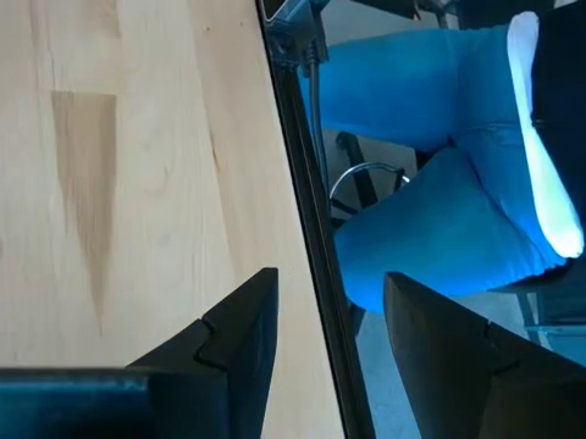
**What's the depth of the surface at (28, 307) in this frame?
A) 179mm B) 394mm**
A

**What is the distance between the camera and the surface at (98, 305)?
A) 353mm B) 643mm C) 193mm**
C

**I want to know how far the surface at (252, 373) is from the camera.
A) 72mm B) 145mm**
A

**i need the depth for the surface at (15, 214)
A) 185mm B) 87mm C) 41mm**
A

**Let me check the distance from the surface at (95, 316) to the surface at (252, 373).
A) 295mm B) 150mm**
B

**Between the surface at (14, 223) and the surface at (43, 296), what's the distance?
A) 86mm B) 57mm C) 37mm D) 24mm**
C

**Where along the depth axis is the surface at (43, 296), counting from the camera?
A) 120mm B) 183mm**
B

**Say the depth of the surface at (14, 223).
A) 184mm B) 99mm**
A

